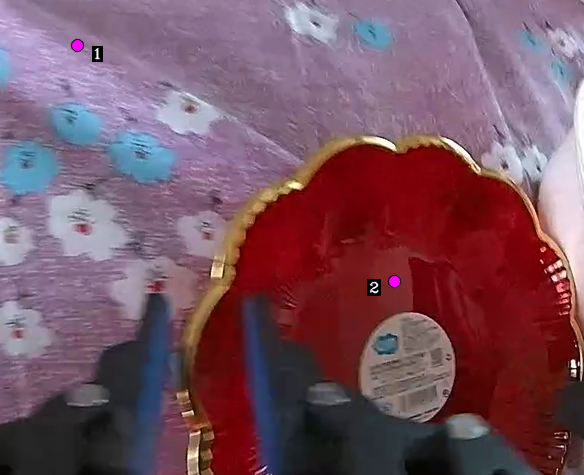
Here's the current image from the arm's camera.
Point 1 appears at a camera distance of 14 centimeters.
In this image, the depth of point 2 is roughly 17 centimeters.
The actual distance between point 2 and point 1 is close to 15 centimeters.
